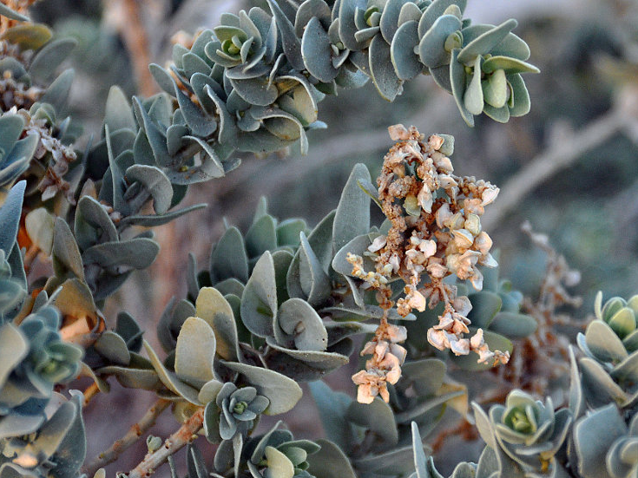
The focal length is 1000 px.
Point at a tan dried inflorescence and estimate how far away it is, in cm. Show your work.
Location: (425, 254)
Edge pixels: (386, 400), (436, 134)
Apparent span = √((436 - 386)² + (400 - 134)²) = 271 px
Real span ≈ 7.2 cm
Depth = focal length · real span / apparent span = 1000 · 7.2 / 271 = 26.6 cm
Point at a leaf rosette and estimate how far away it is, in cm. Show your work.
Location: (621, 354)
Edge pixels: (618, 405), (626, 300)
Apparent span = √((626 - 618)² + (405 - 300)²) = 105 px
Real span ≈ 2.8 cm
Depth = focal length · real span / apparent span = 1000 · 2.8 / 105 = 26.7 cm
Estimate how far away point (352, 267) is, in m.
0.273
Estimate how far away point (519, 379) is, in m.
0.360
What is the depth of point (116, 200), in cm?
29.7
